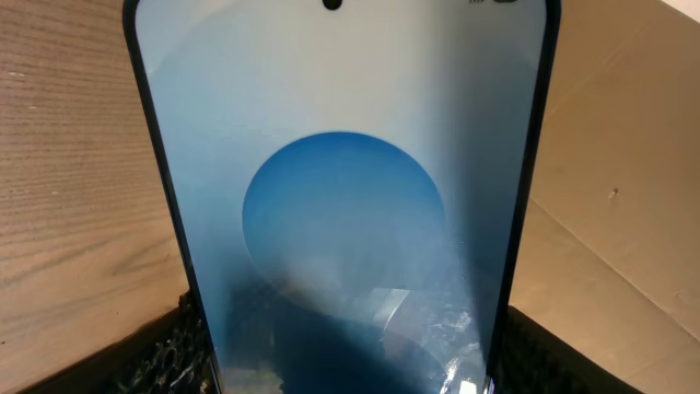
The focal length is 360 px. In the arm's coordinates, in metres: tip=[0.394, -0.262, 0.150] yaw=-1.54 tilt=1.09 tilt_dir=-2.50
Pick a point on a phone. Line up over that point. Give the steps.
Phone: at (343, 113)
Where the gripper would land: (348, 323)
Offset right in the image ≈ 0.029 m
Offset up in the image ≈ 0.037 m
Image right, in the arm's axes = (cos(yaw), sin(yaw)) = (cos(-1.54), sin(-1.54)) = (0.031, -1.000)
Image up, in the arm's axes = (-sin(yaw), cos(yaw)) = (1.000, 0.031)
Move = offset right * image right + offset up * image up = 0.029 * (0.031, -1.000) + 0.037 * (1.000, 0.031) = (0.038, -0.028) m
Target = tip + move = (0.394, -0.262) + (0.038, -0.028) = (0.432, -0.290) m
Length of the move = sqrt(0.038^2 + (-0.028)^2) = 0.047 m
Lined up to begin with (within 0.02 m)? 0.047 >= 0.02, so no
